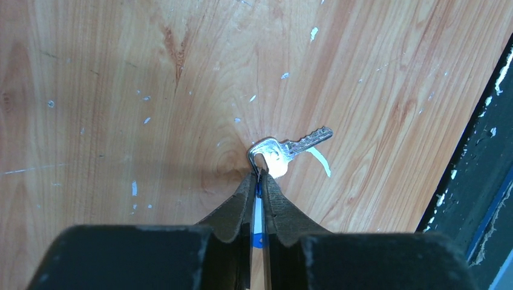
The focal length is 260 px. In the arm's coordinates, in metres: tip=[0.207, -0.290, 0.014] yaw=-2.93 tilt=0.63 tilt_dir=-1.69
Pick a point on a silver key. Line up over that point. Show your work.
Silver key: at (278, 152)
Where the gripper would land: (256, 173)
Offset right in the picture ~ 0.013 m
Offset up in the picture ~ 0.013 m
Picture right, in the arm's axes = (cos(yaw), sin(yaw)) = (cos(-2.93), sin(-2.93)) = (-0.978, -0.210)
Picture up, in the arm's axes = (-sin(yaw), cos(yaw)) = (0.210, -0.978)
Move = offset right * picture right + offset up * picture up = 0.013 * (-0.978, -0.210) + 0.013 * (0.210, -0.978) = (-0.010, -0.015) m
Goal = tip + move = (0.207, -0.290) + (-0.010, -0.015) = (0.197, -0.305) m
Distance to move = sqrt((-0.010)**2 + (-0.015)**2) = 0.018 m
Already lined up (within 0.02 m)? 0.018 < 0.02, so yes
